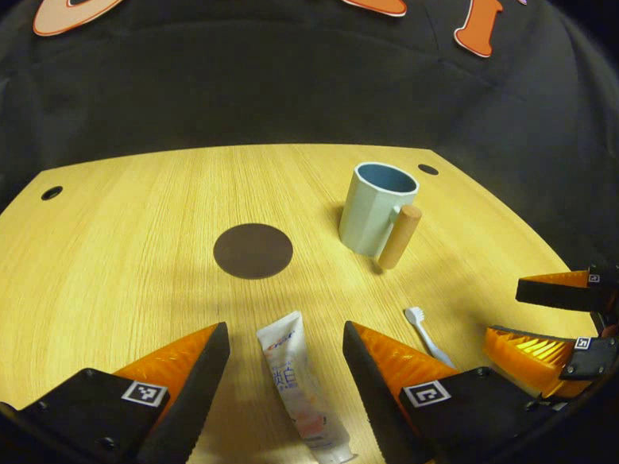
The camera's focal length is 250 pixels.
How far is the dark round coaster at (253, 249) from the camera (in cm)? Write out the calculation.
Physical size ≈ 9.9 cm
Edges: (213, 251), (293, 251)
Size in the image = 293 - 213 = 80 px
Depth = focal length * physical size / size in the image = 250 * 9.9 / 80 = 30.9 cm
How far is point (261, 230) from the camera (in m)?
0.339
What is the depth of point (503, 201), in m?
0.507
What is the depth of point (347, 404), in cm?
16.4
